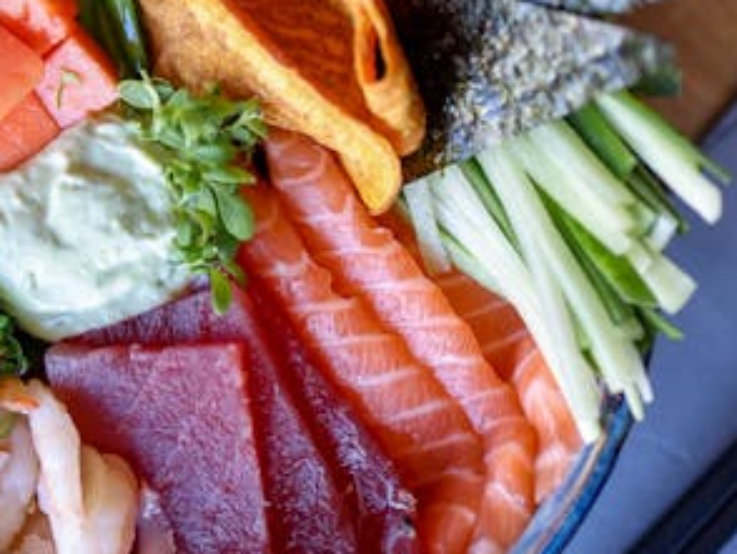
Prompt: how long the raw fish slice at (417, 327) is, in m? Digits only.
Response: 0.085

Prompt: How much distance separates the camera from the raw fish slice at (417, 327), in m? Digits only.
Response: 0.508

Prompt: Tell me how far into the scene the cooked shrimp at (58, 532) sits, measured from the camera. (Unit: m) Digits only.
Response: 0.484

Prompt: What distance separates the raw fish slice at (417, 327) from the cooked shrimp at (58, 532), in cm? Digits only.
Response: 7.8

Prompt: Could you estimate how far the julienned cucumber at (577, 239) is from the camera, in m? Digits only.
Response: 0.500

